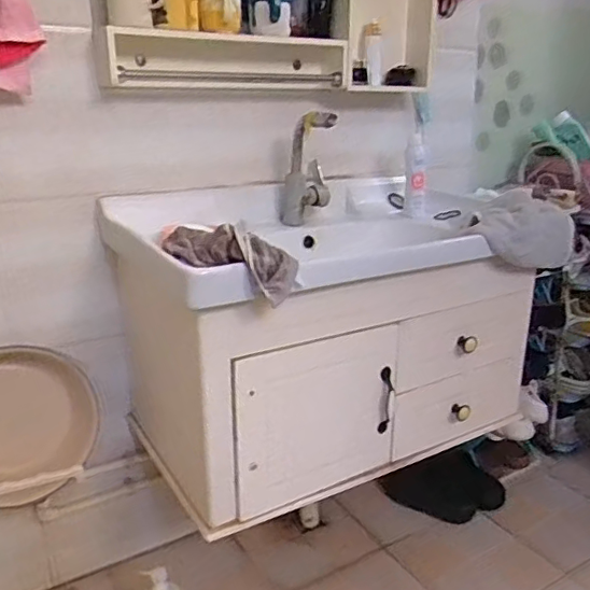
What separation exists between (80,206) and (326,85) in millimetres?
574

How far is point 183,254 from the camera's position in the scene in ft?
2.98

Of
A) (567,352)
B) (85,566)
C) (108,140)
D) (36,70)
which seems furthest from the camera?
(567,352)

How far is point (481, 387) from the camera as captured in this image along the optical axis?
1.28 meters

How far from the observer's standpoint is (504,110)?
66.33 inches

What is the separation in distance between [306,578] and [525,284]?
2.866 ft

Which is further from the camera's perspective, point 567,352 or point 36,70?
point 567,352

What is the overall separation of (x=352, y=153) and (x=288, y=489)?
3.214 ft

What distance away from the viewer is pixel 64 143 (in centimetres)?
115.1

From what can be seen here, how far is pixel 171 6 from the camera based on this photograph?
1.08m

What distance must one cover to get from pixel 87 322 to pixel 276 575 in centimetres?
76.4

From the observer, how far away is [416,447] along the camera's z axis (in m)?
1.34

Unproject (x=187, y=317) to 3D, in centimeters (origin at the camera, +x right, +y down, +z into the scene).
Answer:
(-15.8, 3.3, 89.4)

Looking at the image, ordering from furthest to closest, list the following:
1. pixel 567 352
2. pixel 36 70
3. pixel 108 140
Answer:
1. pixel 567 352
2. pixel 108 140
3. pixel 36 70

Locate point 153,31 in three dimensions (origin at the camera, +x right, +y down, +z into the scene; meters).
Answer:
(-0.252, -0.469, 1.088)

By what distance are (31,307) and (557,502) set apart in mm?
1440

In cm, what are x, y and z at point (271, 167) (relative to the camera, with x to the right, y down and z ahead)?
(-5.1, -28.4, 134.5)

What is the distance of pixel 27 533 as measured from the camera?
4.417 feet

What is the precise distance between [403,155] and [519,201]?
302mm

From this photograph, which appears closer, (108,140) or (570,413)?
(108,140)

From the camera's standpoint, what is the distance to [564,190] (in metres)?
1.54

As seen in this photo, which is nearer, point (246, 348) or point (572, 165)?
point (246, 348)

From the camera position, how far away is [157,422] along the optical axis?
46.30 inches
